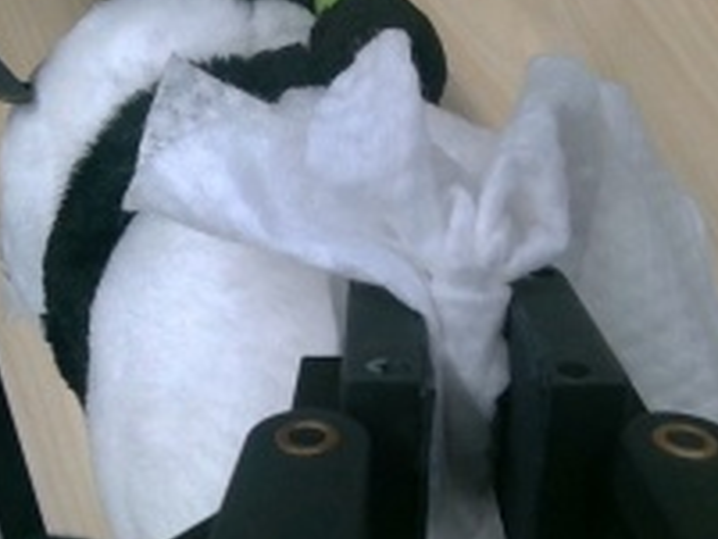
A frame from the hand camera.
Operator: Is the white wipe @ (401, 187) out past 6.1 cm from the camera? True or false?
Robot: True.
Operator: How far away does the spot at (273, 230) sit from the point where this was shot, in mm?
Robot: About 95 mm from the camera.
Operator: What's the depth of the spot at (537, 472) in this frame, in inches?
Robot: Approximately 3.1 in.
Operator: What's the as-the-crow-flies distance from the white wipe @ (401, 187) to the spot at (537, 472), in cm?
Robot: I get 3.6 cm.
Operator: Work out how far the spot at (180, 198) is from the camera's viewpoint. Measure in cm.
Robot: It's roughly 10.4 cm from the lens.
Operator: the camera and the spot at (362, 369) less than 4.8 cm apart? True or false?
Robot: False.
